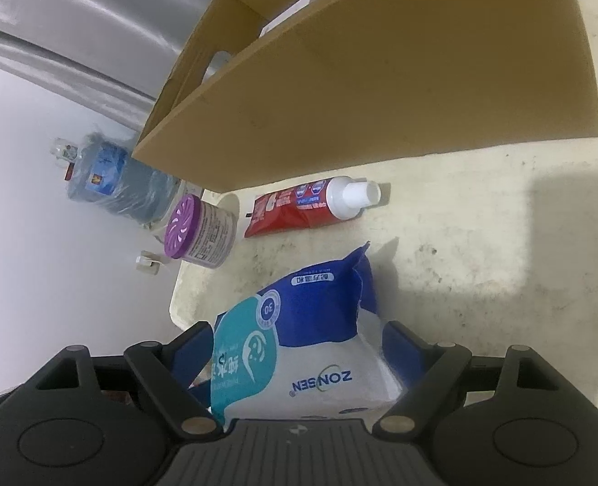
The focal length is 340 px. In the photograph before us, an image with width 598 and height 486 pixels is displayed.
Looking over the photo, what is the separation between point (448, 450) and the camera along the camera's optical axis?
4.9 cm

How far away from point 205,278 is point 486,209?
11.42 inches

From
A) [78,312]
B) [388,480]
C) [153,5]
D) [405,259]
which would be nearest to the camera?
[388,480]

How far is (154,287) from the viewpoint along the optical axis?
4.533ft

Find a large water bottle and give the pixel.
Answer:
(119,186)

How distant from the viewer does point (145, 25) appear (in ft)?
1.740

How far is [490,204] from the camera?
0.156 meters

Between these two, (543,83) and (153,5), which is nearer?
(543,83)

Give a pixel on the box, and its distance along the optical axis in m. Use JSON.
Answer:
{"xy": [370, 72], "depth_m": 0.134}

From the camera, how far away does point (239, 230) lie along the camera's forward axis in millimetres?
337

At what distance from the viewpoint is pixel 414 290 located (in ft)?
0.575

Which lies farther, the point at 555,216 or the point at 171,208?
the point at 171,208

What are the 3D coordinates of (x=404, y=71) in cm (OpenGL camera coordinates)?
(4.4, 7.3, -12.7)

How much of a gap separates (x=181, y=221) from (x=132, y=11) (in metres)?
0.520

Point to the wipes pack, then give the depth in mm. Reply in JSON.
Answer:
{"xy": [301, 345], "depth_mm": 122}

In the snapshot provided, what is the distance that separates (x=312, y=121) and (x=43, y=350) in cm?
141.4

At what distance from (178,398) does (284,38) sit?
13.4 centimetres

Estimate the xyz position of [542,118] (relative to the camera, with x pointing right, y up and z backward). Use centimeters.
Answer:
(11.3, 5.9, -12.3)

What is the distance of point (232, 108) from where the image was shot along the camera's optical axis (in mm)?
190

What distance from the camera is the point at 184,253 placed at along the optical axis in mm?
315
